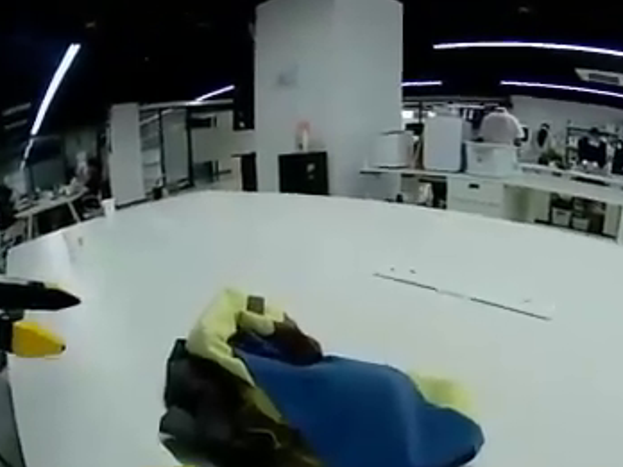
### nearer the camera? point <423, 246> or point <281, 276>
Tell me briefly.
Point <281, 276>, I think.

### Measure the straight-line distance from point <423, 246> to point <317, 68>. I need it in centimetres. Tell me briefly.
I get 255.6 cm.

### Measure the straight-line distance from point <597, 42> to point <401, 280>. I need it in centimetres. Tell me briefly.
Approximately 491.3 cm.

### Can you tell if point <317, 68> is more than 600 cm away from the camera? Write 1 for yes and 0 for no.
0

